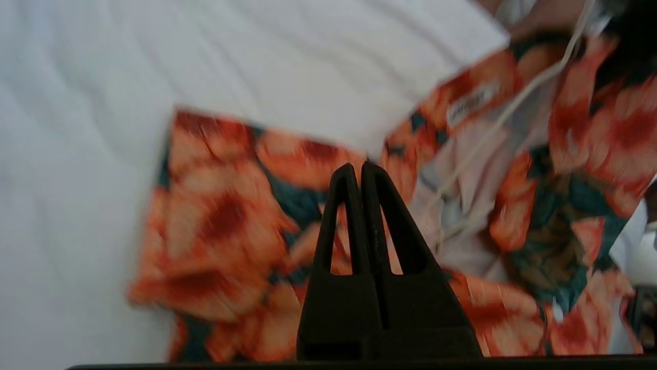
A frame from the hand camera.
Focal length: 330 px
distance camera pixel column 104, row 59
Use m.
0.282 m
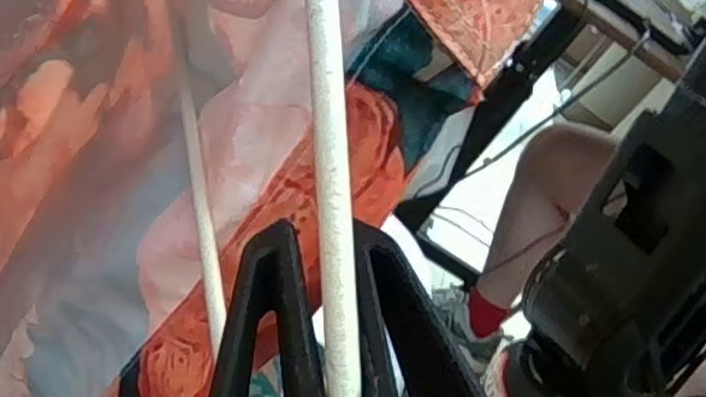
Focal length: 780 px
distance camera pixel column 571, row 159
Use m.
1.384 m
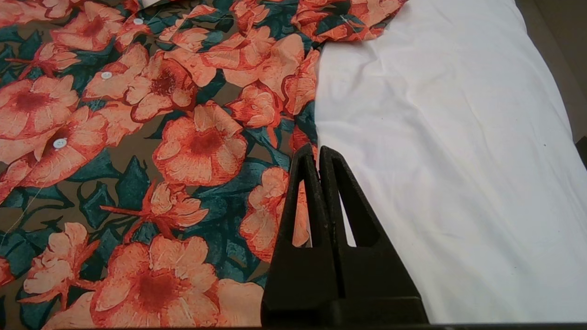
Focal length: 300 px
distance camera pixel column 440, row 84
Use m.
0.340 m
